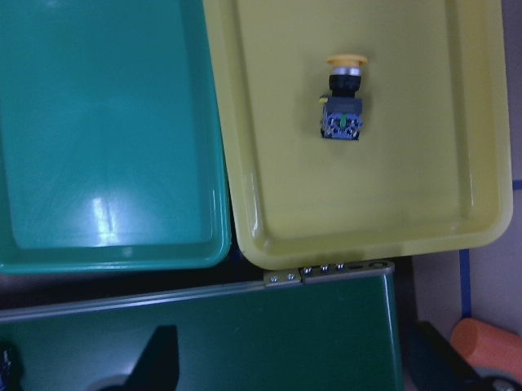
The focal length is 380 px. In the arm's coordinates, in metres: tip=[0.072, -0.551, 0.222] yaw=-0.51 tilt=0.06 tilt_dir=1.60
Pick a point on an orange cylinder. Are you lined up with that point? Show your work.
Orange cylinder: pixel (484, 345)
Where the gripper would land: (282, 244)
Error right in the picture ≈ 0.195 m
Error up in the picture ≈ -0.101 m
Picture right, in the arm's axes = (cos(yaw), sin(yaw)) = (cos(-0.51), sin(-0.51)) = (0.873, -0.488)
Picture up, in the arm's axes = (-sin(yaw), cos(yaw)) = (0.488, 0.873)
Move = error right × picture right + error up × picture up = 0.195 × (0.873, -0.488) + (-0.101) × (0.488, 0.873) = (0.121, -0.183) m
Goal = tip + move = (0.072, -0.551) + (0.121, -0.183) = (0.193, -0.734) m
Length of the move = √(0.121² + (-0.183)²) = 0.219 m
Lined up (within 0.02 m)? 0.219 ≥ 0.02, so no
